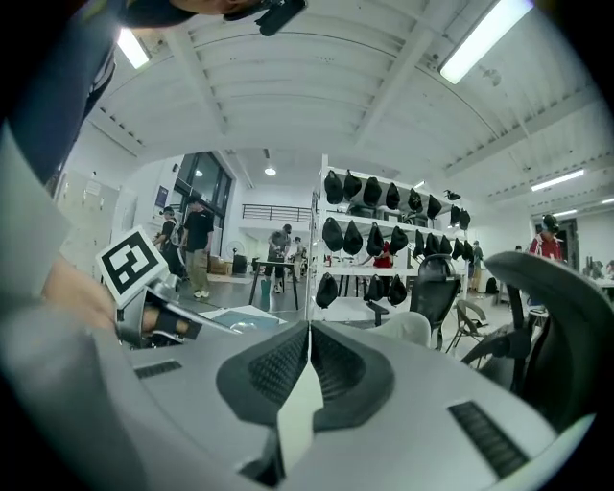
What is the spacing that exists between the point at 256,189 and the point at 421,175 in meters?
5.64

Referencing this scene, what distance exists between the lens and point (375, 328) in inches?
33.38

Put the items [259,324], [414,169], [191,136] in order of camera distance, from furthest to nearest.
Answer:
1. [414,169]
2. [191,136]
3. [259,324]

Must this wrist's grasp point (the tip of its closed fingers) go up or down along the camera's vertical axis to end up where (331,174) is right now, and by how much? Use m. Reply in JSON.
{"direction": "up", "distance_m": 0.664}

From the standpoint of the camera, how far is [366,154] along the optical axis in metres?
1.97

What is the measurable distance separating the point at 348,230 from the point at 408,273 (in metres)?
0.72

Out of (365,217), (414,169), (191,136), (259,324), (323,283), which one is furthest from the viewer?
(414,169)

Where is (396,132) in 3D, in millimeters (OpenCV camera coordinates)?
(1275, -1655, 1579)

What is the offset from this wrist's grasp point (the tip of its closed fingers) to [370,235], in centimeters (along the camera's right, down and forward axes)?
(51.2, -14.9, 101.2)

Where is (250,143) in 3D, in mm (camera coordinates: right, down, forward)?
(-841, -1523, 1778)

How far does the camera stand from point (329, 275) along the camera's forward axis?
3.479ft

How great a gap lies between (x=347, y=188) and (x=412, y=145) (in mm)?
1859

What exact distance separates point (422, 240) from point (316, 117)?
1965 mm

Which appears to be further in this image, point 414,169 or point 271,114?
point 414,169

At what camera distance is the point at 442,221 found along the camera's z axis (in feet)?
5.80

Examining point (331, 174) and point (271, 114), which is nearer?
point (331, 174)

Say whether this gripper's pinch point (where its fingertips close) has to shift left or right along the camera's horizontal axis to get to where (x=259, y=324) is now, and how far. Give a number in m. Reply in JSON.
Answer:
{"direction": "left", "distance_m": 0.178}

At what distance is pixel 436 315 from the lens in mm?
748

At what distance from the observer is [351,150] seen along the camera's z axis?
193.2 cm

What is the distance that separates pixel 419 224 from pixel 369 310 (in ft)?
3.57

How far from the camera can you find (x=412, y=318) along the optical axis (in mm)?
723

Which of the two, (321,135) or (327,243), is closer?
(327,243)

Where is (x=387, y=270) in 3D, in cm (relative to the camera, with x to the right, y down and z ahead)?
(67.1, 20.2, 114.0)

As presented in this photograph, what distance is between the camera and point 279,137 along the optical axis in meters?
1.79

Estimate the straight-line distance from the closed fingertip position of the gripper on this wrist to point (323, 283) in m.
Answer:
0.97

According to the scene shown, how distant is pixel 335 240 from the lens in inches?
40.65

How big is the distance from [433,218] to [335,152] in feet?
5.26
